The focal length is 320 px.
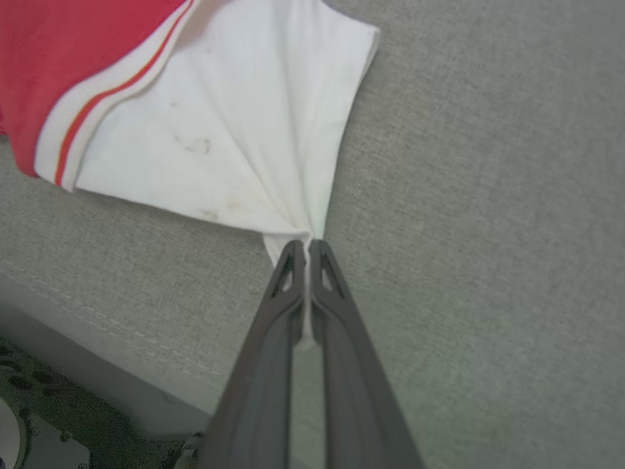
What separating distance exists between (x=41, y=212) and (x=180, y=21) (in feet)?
0.338

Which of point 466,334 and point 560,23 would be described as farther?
point 560,23

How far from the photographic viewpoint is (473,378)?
0.438ft

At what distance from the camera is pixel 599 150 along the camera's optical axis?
0.513 feet

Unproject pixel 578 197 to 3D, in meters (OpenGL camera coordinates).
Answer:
(0.125, 0.018, -0.150)

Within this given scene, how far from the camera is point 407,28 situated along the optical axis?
156 millimetres

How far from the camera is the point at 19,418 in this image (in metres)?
0.268

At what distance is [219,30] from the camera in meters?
0.132

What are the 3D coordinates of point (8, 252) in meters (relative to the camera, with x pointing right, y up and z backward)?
(-0.136, -0.008, -0.134)

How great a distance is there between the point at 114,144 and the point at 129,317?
0.072m

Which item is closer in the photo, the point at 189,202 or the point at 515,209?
the point at 189,202

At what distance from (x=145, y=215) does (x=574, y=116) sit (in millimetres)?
211

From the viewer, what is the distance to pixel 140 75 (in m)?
0.126

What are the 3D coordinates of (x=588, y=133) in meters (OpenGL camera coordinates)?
(0.138, 0.051, -0.158)

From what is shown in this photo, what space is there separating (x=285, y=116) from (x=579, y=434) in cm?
18.3

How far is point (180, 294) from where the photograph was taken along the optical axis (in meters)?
0.131

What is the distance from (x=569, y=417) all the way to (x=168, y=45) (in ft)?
0.762

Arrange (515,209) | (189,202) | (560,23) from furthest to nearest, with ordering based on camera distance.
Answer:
1. (560,23)
2. (515,209)
3. (189,202)

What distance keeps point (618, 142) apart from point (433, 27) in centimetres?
11.1

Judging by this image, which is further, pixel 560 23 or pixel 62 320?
pixel 560 23

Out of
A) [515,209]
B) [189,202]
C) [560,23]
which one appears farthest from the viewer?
[560,23]

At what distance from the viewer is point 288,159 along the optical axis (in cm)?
12.1

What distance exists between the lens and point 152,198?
12.3cm
